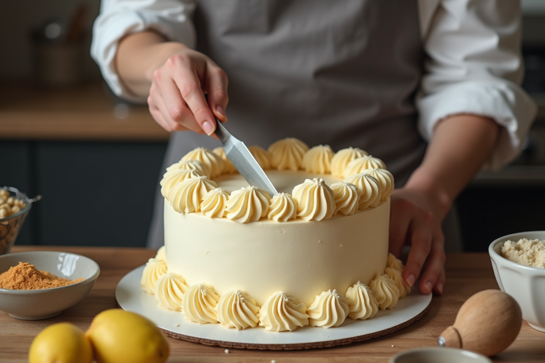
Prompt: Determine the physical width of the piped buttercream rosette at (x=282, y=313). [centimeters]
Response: 4.8 centimetres

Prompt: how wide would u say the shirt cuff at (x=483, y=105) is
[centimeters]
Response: 11.2 centimetres

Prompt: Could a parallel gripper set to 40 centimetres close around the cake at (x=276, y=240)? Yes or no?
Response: yes

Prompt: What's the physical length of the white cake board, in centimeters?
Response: 29.9 centimetres

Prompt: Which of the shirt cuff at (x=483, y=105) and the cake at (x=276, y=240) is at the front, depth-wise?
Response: the cake

